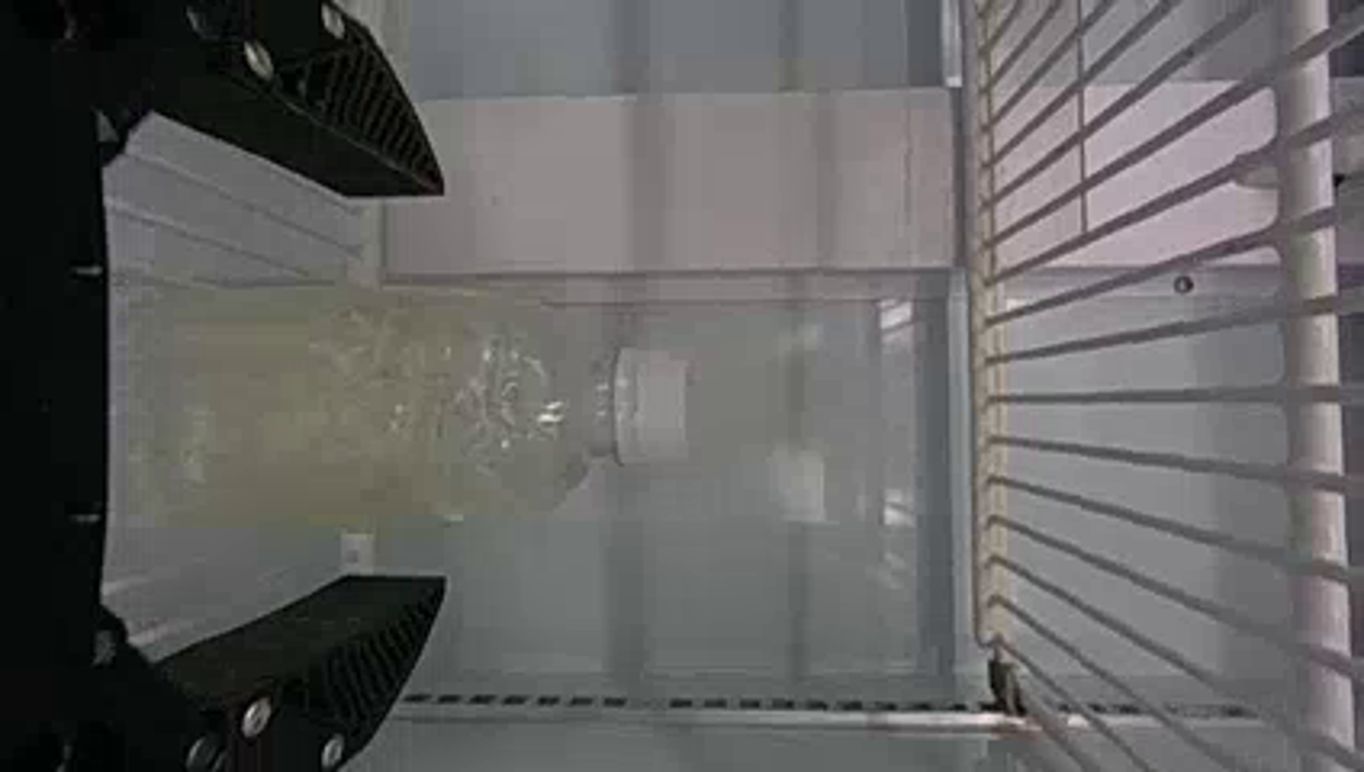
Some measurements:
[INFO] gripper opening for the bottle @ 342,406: 5cm
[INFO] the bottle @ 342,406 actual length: 13cm
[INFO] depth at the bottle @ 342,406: 16cm
